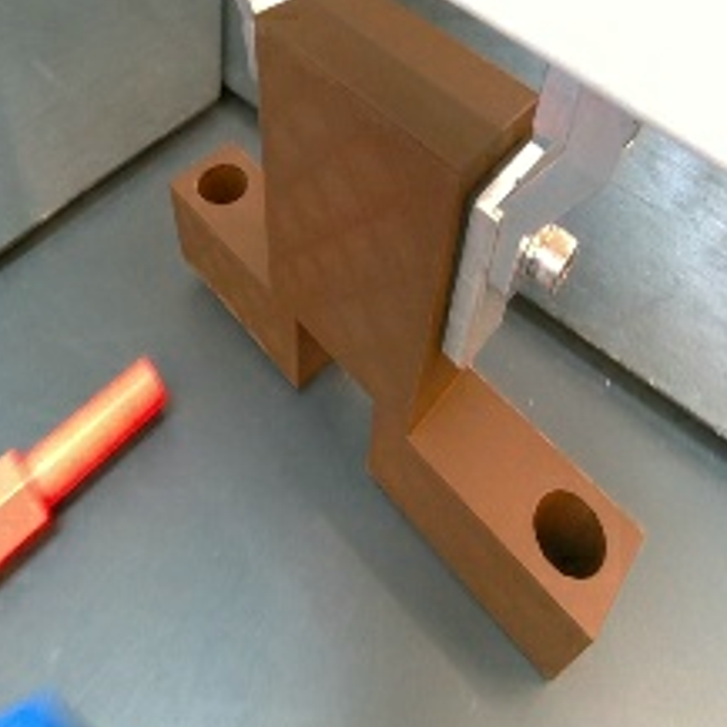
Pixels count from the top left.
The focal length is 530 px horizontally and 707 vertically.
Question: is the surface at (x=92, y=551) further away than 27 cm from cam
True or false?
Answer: False

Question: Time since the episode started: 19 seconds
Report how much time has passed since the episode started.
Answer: 19 seconds

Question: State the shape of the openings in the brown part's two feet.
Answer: The openings are round holes.

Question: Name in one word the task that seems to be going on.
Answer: Assembly

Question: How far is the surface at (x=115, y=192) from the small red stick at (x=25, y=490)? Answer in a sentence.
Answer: It's about 13.5 cm.

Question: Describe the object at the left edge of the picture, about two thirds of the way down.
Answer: It is a red-orange object with a narrower rod-like end.

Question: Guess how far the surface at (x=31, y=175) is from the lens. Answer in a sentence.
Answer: It's about 22.4 cm away.

